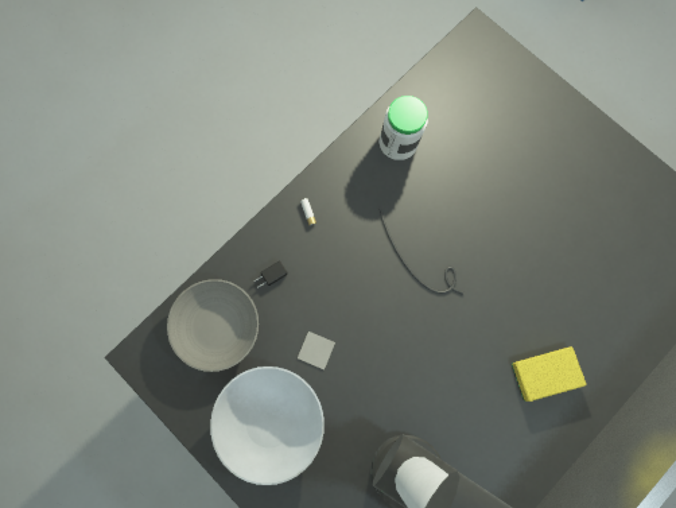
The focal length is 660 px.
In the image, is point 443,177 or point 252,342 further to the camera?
point 443,177

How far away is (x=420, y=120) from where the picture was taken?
114.2cm

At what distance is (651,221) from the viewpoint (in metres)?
1.26

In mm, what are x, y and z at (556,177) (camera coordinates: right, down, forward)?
(416, -146, 1272)

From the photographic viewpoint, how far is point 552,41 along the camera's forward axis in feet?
6.63

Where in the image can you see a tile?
(315, 351)

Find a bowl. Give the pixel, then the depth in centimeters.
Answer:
(213,325), 118.2 centimeters

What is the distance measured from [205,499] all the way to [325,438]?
70.2 centimetres

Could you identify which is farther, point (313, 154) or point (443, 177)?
point (313, 154)

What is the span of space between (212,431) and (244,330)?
0.18 metres

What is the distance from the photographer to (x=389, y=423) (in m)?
1.16

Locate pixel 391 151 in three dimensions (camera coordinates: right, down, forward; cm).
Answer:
(9.9, -19.1, 123.2)

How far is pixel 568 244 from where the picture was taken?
1.24 m

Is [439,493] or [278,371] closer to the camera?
[439,493]

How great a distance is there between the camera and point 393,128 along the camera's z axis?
114.8 centimetres

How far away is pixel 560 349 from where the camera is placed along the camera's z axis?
1.18m

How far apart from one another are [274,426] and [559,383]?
495 millimetres

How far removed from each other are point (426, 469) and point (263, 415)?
0.37m

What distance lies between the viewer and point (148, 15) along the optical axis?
199.1 cm

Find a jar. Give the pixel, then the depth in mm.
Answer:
(403,127), 1138 mm
